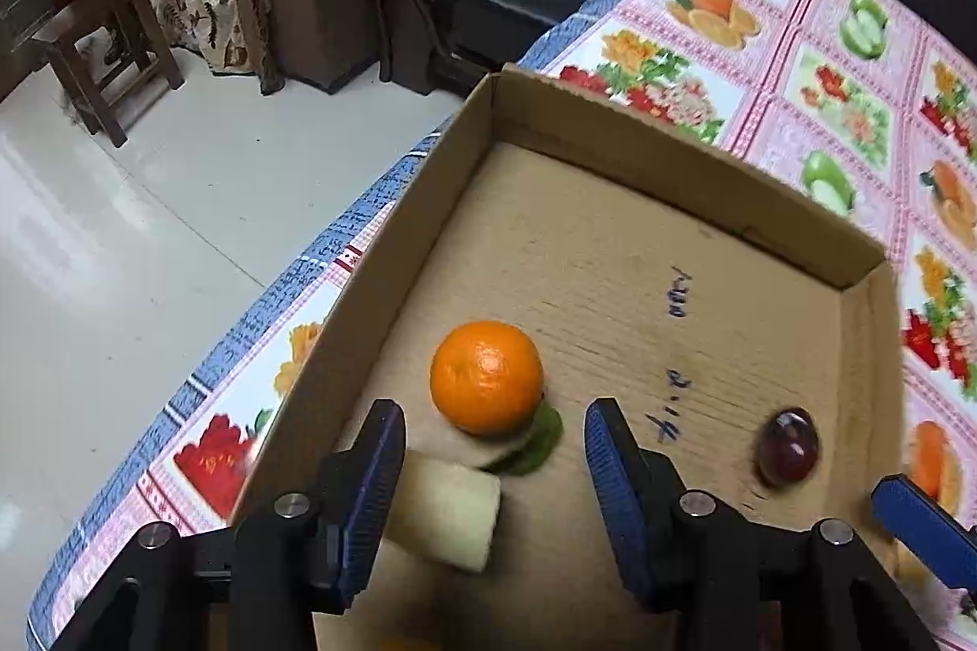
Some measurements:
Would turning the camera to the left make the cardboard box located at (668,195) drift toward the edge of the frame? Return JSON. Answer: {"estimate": "yes"}
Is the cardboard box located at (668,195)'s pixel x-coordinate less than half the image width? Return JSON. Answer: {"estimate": "no"}
